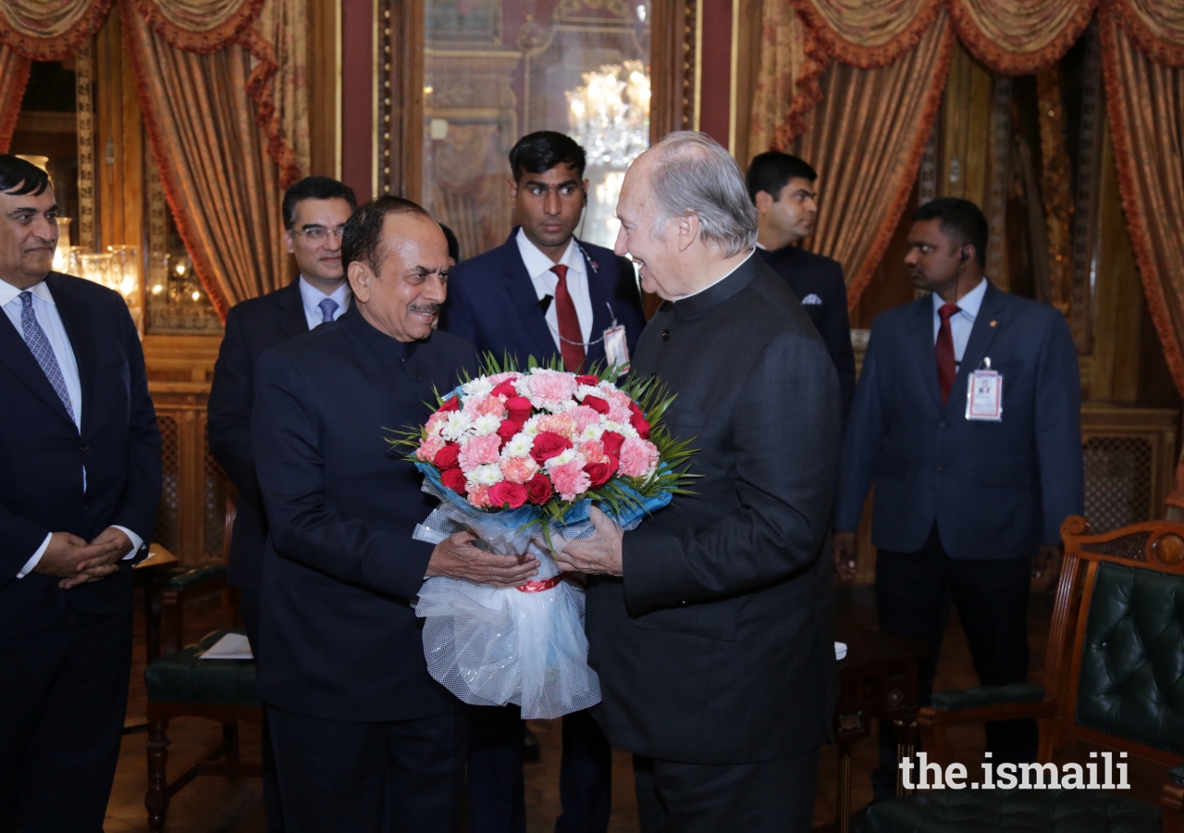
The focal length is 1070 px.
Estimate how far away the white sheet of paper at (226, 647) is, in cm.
360.2
